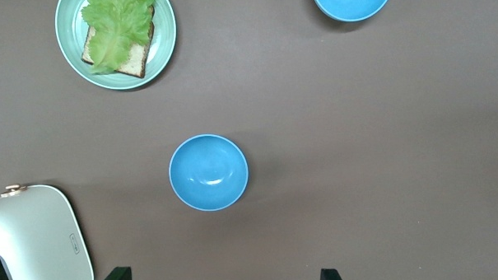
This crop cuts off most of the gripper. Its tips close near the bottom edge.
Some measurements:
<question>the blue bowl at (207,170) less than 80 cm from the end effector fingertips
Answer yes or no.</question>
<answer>yes</answer>
